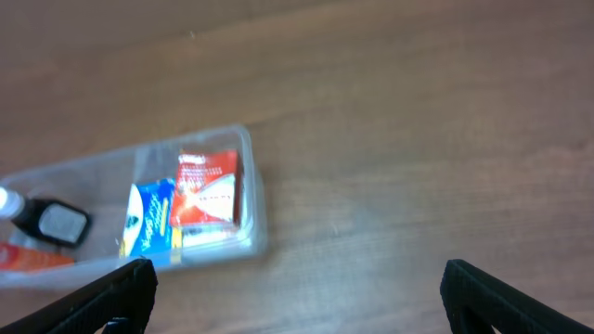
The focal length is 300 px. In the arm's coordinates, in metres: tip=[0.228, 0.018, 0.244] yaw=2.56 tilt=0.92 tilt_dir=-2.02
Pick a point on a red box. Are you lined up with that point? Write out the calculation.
Red box: pixel (205, 205)
Spot straight below the gripper: (334, 309)
Offset right in the picture ≈ -0.129 m
Offset up in the picture ≈ 0.098 m
Picture right, in the arm's axes = (cos(yaw), sin(yaw)) = (cos(2.56), sin(2.56)) = (-0.836, 0.549)
Picture up, in the arm's axes = (-sin(yaw), cos(yaw)) = (-0.549, -0.836)
Move = offset right * picture right + offset up * picture up = -0.129 * (-0.836, 0.549) + 0.098 * (-0.549, -0.836) = (0.054, -0.153) m
New position = tip + move = (0.228, 0.018) + (0.054, -0.153) = (0.282, -0.135) m
Length of the move = sqrt(0.054^2 + (-0.153)^2) = 0.162 m
Lined up (within 0.02 m)? 0.162 >= 0.02, so no
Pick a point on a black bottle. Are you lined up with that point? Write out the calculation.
Black bottle: pixel (50, 221)
Spot straight below the gripper: (334, 309)
Offset right in the picture ≈ -0.342 m
Offset up in the picture ≈ 0.094 m
Picture right, in the arm's axes = (cos(yaw), sin(yaw)) = (cos(2.56), sin(2.56)) = (-0.836, 0.549)
Picture up, in the arm's axes = (-sin(yaw), cos(yaw)) = (-0.549, -0.836)
Move = offset right * picture right + offset up * picture up = -0.342 * (-0.836, 0.549) + 0.094 * (-0.549, -0.836) = (0.234, -0.266) m
New position = tip + move = (0.228, 0.018) + (0.234, -0.266) = (0.462, -0.248) m
Length of the move = sqrt(0.234^2 + (-0.266)^2) = 0.354 m
Lined up (within 0.02 m)? 0.354 >= 0.02, so no
